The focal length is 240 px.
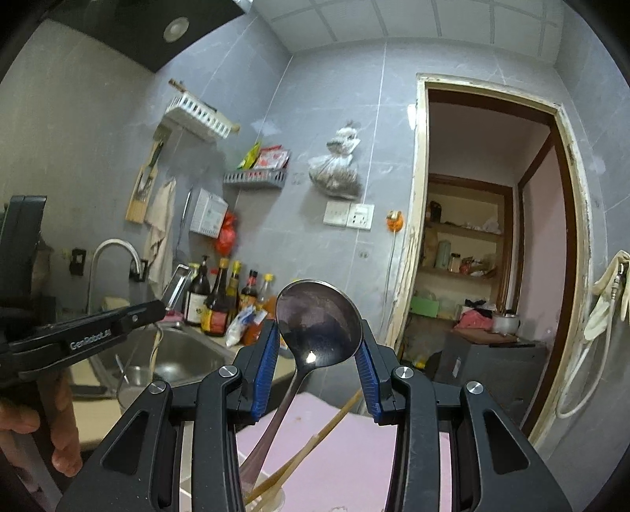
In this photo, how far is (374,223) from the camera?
0.77 metres

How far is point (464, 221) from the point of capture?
179.4 centimetres

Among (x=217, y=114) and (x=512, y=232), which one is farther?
(x=512, y=232)

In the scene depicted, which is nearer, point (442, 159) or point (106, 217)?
point (106, 217)

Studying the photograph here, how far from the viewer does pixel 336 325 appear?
9.6 cm

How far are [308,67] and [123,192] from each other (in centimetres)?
112.3

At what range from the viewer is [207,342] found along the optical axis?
0.68m

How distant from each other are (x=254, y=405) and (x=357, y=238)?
75.2 centimetres

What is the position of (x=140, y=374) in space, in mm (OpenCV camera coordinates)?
(-487, 318, 503)

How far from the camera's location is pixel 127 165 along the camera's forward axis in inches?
21.89

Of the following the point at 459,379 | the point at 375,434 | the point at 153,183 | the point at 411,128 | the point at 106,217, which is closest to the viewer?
the point at 375,434

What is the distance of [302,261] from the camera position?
0.86 metres

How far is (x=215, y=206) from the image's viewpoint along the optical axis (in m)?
0.86

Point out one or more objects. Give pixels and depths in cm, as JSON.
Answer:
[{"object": "large metal spoon", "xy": [317, 319], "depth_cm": 9.8}]

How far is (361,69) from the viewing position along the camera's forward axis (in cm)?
87.7

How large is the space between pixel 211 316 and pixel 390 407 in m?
0.76

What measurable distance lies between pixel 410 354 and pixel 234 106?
2.10 meters

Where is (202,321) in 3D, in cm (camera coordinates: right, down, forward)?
(-37.4, 20.1, 74.8)
